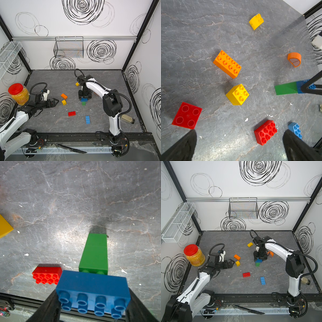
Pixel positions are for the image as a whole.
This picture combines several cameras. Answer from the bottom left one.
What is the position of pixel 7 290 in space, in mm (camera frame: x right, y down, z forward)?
(-236, 150, 332)

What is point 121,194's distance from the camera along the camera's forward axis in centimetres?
11.9

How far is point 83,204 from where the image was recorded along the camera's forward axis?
0.454 feet

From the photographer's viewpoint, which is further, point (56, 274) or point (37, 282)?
point (37, 282)

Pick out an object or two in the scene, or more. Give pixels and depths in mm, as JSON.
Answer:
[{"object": "dark blue brick", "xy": [91, 283], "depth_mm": 81}, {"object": "upright green column", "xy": [95, 256], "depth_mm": 109}]

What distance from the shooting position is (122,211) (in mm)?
128

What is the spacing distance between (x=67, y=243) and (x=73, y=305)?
0.385 feet

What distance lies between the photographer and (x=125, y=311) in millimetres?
76

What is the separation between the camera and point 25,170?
136 millimetres

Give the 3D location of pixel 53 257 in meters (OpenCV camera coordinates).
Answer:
(-0.058, 0.034, 0.210)

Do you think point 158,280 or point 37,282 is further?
point 37,282

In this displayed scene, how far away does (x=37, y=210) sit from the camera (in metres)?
0.162

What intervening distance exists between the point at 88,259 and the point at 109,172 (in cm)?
10.6

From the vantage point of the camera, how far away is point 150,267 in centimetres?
16.4

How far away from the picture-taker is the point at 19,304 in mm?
371

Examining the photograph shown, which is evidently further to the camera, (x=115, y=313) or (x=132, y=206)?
(x=132, y=206)

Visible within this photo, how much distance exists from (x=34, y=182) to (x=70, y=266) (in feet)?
0.521

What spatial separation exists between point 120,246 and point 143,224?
50mm
